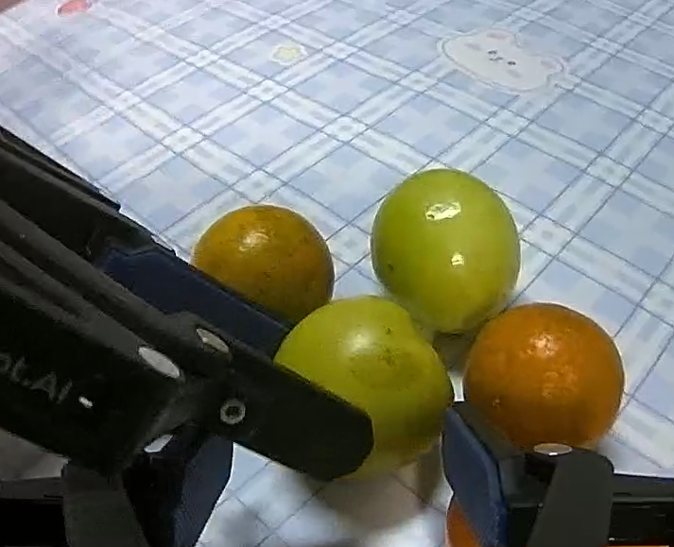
Input: Which is further off, point (457, 141) or point (272, 36)?
Output: Probably point (272, 36).
Input: Is point (212, 359) in front of point (648, 303), as seen from the camera? True or false?
Output: true
Input: What distance is point (39, 197) from the camera at?
Output: Its depth is about 15.6 cm.
Input: Depth of point (643, 13) from the viewer?
Output: 35.5 cm, roughly.
Input: Give me the depth of point (426, 347).
Output: About 15.8 cm.
